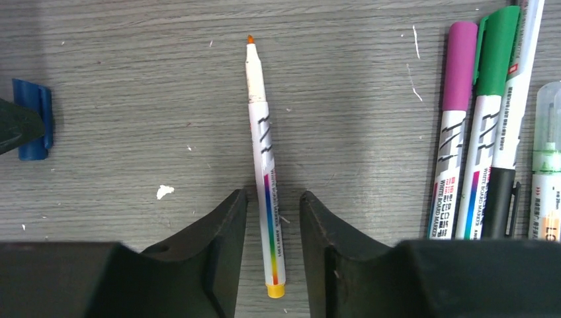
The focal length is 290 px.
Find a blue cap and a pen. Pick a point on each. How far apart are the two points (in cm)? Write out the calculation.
Blue cap: pixel (32, 94), depth ~ 14.3 cm
Pen: pixel (263, 159), depth ~ 14.2 cm
Gap in the image plane ~ 12.1 cm
Depth gap = 14.3 - 14.2 = 0.1 cm
Distance = sqrt(gap in the image plane**2 + depth gap**2) = sqrt(12.1**2 + 0.1**2) = 12.1 cm
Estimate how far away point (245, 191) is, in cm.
14.1
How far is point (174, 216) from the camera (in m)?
0.154
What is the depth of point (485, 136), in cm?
13.6
